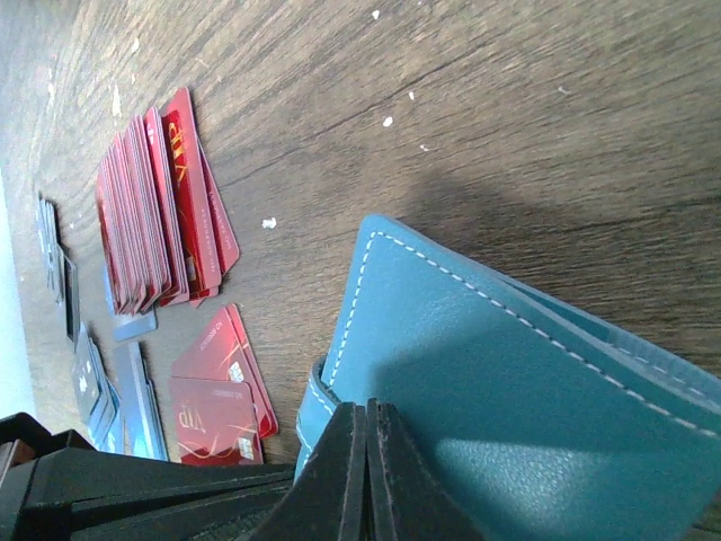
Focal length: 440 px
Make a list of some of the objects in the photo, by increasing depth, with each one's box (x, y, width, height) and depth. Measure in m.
1. red plastic card: [199, 145, 41, 131]; 0.176 m
2. red plastic card: [162, 88, 60, 205]; 0.193 m
3. red plastic card: [169, 378, 93, 87]; 0.198 m
4. red plastic card: [189, 287, 31, 21]; 0.202 m
5. blue plastic card: [104, 265, 54, 77]; 0.280 m

